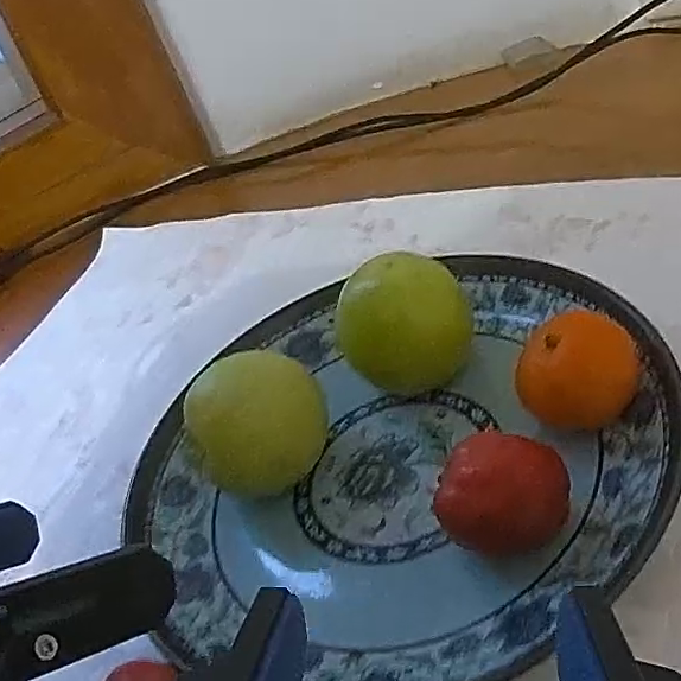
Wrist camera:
The apple @ 403,314, the red fruit @ 502,497: which is bigger in real life?
Answer: The apple.
For the round orange fruit @ 581,368 to reach the red fruit @ 502,497, which vertical direction in the image does it need to move?
Answer: Down.
Is the round orange fruit @ 581,368 wider than 1 centimeter in width?
Answer: Yes.
Answer right or left: where is the round orange fruit @ 581,368 relative to the apple @ 403,314 in the photo?
Answer: Right.
Where the blue patterned plate @ 417,619 currently is, that's where the red fruit @ 502,497 should go; what's the move in the camera's left/right, up/down and forward/back directions? Round it.
Answer: Left: 2 centimeters, down: 3 centimeters and forward: 1 centimeter.
If the red fruit @ 502,497 were slid to the apple @ 403,314, which way would it move in the image, down or up?
Answer: Up.
